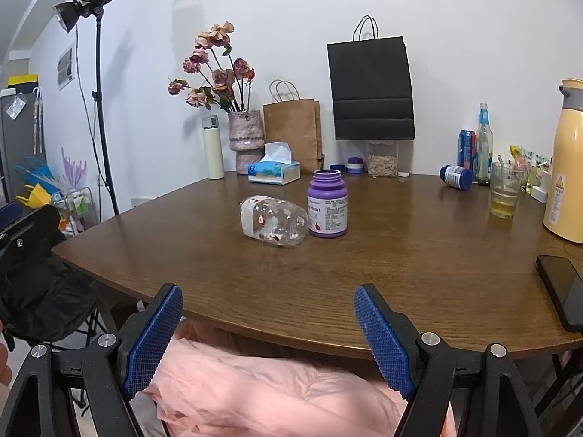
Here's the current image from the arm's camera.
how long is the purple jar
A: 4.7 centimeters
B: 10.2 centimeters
B
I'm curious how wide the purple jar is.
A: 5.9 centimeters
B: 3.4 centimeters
A
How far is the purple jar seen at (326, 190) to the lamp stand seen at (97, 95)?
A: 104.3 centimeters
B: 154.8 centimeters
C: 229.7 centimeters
A
